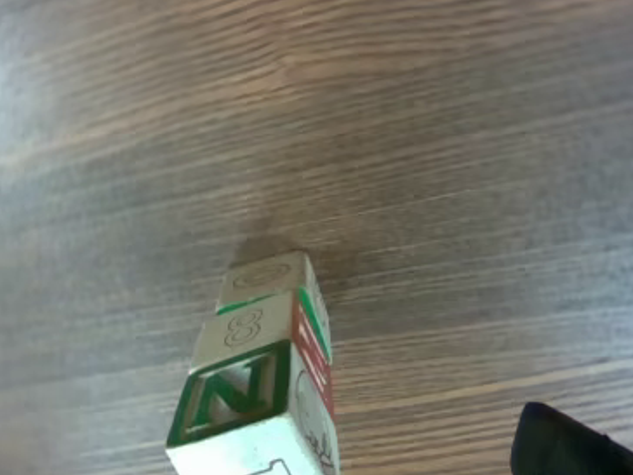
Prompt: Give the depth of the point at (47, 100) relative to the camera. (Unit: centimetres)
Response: around 17.9 centimetres

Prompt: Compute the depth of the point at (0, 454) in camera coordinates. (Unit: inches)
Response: around 9.1 inches

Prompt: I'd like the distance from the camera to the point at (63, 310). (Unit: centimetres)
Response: around 20.6 centimetres

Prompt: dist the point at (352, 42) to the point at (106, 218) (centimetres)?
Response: around 10.2 centimetres

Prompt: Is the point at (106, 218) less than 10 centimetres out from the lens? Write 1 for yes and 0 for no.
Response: 0

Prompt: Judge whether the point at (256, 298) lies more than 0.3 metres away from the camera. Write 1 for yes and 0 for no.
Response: 0

